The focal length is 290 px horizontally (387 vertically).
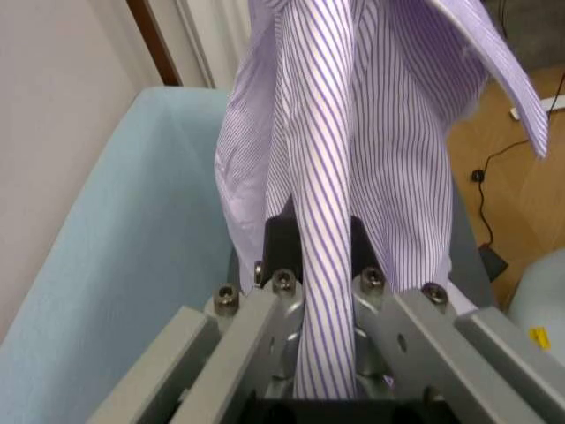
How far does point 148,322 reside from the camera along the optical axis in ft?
1.640

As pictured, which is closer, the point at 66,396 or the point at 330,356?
the point at 330,356

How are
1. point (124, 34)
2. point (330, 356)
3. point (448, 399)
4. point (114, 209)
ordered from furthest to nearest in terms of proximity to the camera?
point (124, 34) → point (114, 209) → point (330, 356) → point (448, 399)

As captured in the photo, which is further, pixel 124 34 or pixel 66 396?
pixel 124 34

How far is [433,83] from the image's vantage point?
16.3 cm

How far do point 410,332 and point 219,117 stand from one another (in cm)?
66.5

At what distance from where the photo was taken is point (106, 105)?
61.1 centimetres

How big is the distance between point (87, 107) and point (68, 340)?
35.6 centimetres

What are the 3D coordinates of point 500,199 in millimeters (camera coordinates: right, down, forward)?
(855, -46, 1097)

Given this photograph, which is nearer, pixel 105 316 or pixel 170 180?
pixel 105 316

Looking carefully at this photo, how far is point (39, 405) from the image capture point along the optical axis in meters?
0.324

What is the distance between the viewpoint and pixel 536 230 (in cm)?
100.7

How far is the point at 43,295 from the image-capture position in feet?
1.278

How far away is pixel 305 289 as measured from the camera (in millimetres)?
102

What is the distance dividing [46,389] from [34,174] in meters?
0.250

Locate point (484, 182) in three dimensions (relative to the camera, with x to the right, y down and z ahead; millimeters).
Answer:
(829, -99, 1147)

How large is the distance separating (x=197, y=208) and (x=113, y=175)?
0.211 meters

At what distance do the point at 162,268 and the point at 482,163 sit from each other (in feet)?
4.158

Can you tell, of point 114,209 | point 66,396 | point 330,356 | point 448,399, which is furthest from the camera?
point 114,209

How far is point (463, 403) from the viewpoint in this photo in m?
0.061

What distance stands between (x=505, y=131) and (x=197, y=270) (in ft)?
4.411

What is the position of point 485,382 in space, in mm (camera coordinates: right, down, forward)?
(44, 27, 60)

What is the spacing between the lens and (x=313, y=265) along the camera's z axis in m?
0.101
